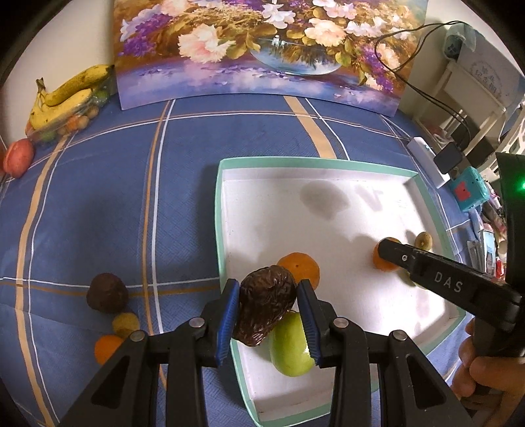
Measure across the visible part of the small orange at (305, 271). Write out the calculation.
Actual size ≈ 3.4 cm
Edge pixels: (287, 254), (318, 284)
Size in pixels = √((318 − 287)² + (284 − 254)²) = 43 px
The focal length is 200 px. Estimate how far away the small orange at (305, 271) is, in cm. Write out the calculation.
Distance = focal length × actual size ÷ size in pixels = 200 × 3.4 ÷ 43 = 15.8 cm
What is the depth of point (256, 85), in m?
0.278
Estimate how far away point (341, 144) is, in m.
0.254
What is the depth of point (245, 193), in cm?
19.8
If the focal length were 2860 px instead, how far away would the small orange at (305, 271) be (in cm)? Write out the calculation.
Distance = focal length × actual size ÷ size in pixels = 2860 × 3.4 ÷ 43 = 226.1 cm
